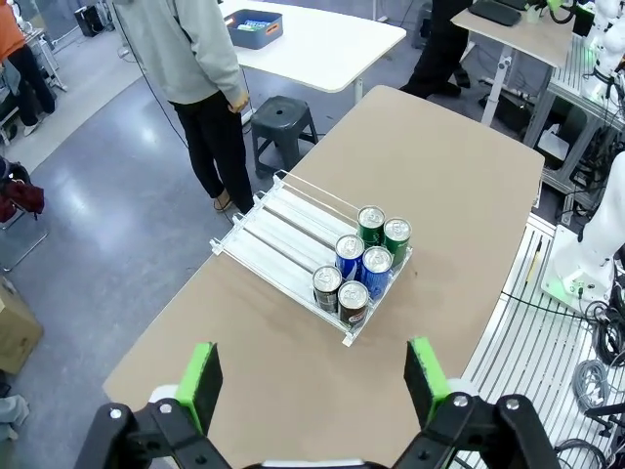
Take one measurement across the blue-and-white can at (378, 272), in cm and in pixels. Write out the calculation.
True size ≈ 4.8 cm
Edge pixels: (362, 272), (390, 273)
Apparent size = √((390 - 362)² + (273 - 272)²) = 28 px
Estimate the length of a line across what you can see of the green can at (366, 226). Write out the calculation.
True size ≈ 4.5 cm
Edge pixels: (358, 226), (383, 226)
Apparent size = 383 - 358 = 25 px
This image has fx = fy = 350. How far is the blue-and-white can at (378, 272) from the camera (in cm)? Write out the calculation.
Depth = focal length × true size / apparent size = 350 × 4.8 / 28 = 60.0 cm
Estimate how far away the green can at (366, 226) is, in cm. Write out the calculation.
Depth = focal length × true size / apparent size = 350 × 4.5 / 25 = 63.0 cm
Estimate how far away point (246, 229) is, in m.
0.81
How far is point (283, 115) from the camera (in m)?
1.74
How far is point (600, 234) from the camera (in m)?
0.64
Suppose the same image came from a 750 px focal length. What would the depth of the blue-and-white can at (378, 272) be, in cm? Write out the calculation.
Depth = focal length × true size / apparent size = 750 × 4.8 / 28 = 128.6 cm
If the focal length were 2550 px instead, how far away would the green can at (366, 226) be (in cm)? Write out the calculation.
Depth = focal length × true size / apparent size = 2550 × 4.5 / 25 = 459.0 cm
